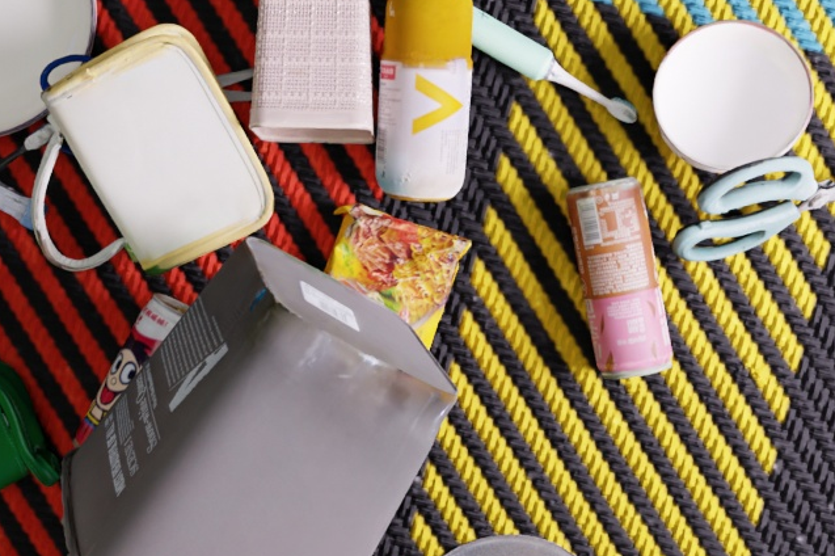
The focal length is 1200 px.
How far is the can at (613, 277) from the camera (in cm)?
91.3
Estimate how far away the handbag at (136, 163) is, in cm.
90.0
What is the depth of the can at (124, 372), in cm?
93.4
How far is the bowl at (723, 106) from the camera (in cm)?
89.6
